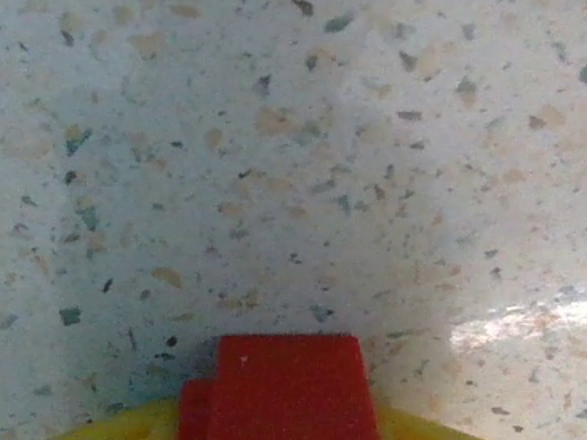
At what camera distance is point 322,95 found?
7.5cm

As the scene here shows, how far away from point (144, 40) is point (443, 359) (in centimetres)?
6.0

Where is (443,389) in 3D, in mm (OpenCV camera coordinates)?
(22, 25, 93)

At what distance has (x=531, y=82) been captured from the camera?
0.076 m

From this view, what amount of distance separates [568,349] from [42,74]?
0.081 m

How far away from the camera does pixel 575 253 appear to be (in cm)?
8.6

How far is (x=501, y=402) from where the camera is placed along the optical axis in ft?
0.312

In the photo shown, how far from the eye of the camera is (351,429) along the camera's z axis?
7.1 centimetres

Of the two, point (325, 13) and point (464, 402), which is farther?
point (464, 402)

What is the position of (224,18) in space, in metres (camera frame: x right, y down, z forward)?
(-0.008, -0.023, 0.071)

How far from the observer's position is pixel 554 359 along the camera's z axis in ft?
0.303

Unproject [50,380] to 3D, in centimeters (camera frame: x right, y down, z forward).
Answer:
(-3.5, 2.3, 8.8)

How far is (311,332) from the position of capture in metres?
0.088

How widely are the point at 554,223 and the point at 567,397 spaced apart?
0.029 metres

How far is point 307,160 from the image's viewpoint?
0.256 feet

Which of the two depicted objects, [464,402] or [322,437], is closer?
[322,437]

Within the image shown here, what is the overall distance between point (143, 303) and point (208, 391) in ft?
0.049

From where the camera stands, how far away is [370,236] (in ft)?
0.271

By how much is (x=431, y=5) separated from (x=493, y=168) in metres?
0.022

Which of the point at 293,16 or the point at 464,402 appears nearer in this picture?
the point at 293,16

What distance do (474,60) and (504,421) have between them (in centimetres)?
5.5
